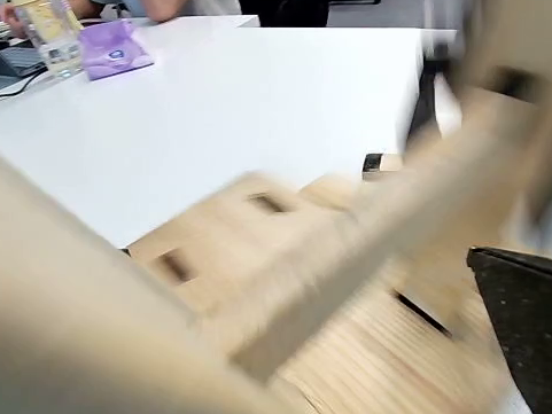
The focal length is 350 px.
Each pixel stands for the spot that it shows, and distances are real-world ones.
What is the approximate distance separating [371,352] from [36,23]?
775mm

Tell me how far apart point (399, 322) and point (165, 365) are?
0.494ft

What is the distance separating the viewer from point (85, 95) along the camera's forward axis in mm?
600

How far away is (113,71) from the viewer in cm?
63.7

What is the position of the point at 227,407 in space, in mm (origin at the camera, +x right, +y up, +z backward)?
(-10, -40, -67)

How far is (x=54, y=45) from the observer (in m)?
0.667

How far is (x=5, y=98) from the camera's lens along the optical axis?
2.168 feet

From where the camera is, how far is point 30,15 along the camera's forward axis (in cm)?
64.0

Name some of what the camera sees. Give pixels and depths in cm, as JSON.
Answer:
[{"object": "bottle", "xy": [46, 18], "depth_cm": 64.9}]

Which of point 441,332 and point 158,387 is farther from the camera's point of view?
point 441,332

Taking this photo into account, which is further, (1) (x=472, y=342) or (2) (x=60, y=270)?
(1) (x=472, y=342)

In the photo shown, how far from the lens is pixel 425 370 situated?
159mm

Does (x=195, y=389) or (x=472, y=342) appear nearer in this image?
(x=195, y=389)

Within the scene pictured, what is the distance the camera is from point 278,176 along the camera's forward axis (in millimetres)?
331

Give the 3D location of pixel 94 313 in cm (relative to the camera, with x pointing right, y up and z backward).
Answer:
(-2.9, -1.7, -5.6)

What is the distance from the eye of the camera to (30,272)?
0.067 m

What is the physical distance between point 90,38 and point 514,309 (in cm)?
71.3

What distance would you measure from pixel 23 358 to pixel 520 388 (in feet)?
0.302
